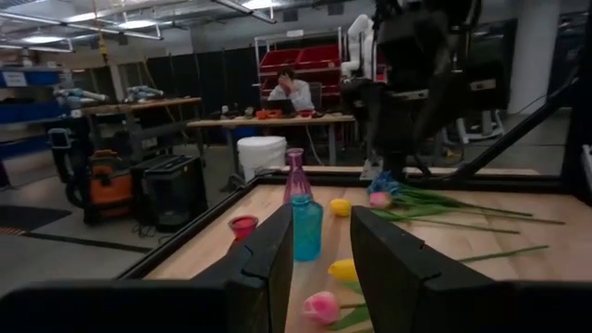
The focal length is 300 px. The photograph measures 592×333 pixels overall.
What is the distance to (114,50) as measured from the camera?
5040 millimetres

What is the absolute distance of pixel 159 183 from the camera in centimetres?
247.1

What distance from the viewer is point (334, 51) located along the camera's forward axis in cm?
358.8

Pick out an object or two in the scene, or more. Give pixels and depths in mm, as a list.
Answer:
- seated person [291, 91]: 3243 mm

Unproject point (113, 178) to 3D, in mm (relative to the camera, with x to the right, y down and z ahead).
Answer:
(-1626, 79, 2620)

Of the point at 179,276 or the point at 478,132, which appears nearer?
the point at 179,276

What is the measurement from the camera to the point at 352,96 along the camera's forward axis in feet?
1.32

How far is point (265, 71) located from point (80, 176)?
2.34 meters

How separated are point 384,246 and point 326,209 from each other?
23.49 inches

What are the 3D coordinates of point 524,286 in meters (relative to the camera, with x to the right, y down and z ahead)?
(0.028, 0.014, 0.036)

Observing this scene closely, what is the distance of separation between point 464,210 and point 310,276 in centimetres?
37.2

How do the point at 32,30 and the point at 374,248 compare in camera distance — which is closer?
the point at 374,248

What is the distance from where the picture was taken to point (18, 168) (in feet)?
13.37

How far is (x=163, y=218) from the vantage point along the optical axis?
2.58m

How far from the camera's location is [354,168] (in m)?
0.90

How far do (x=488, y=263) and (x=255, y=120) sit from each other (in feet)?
9.35

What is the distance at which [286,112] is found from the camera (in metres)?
3.33
